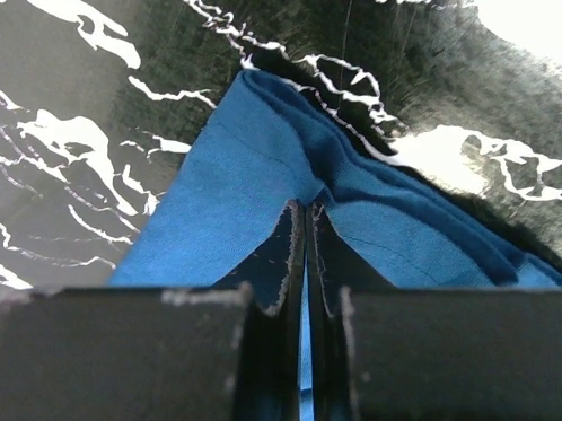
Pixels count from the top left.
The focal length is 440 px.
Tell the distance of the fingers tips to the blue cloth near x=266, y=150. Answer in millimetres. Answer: The blue cloth near x=266, y=150 is 25 millimetres away.
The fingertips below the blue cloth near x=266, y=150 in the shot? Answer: Yes.
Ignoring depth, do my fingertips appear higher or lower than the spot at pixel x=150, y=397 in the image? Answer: In the image, the fingertips appear higher than the spot at pixel x=150, y=397.
